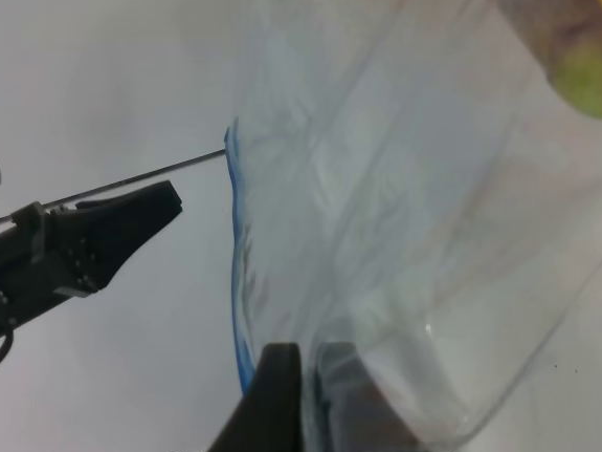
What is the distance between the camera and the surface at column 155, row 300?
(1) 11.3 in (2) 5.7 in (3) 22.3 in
3
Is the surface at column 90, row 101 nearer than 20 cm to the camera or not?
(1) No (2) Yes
1
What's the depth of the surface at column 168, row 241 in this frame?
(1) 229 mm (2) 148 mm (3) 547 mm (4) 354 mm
3
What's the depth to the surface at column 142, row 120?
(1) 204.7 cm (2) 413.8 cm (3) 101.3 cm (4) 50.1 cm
4
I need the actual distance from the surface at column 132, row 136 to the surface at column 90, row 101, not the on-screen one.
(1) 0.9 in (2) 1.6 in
2
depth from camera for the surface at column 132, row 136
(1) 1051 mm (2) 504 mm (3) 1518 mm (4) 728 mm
2
